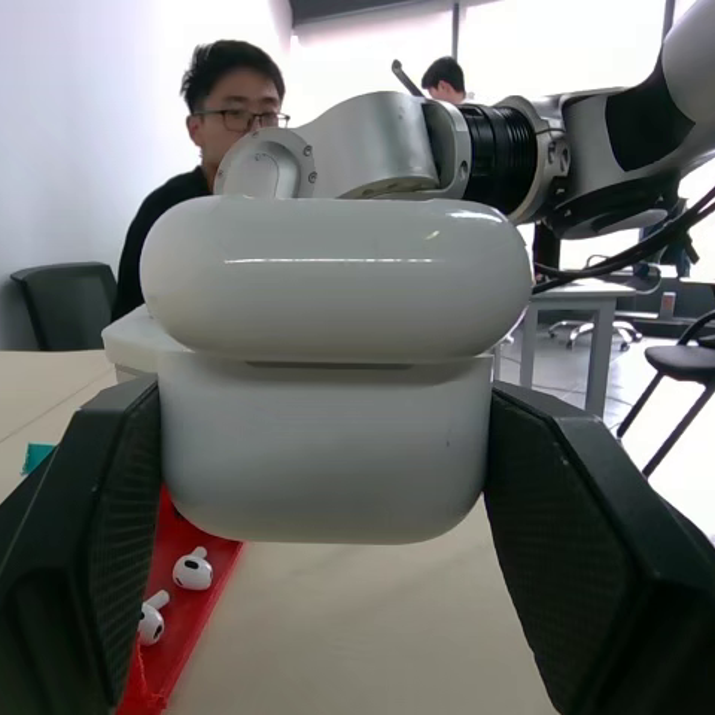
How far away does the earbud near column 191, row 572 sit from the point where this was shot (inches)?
Somewhere near 11.1 in.
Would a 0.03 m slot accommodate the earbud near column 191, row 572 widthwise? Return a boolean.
True
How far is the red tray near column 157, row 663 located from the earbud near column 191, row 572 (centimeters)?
They're about 4.7 cm apart.
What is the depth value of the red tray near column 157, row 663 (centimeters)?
24.2 cm, roughly.
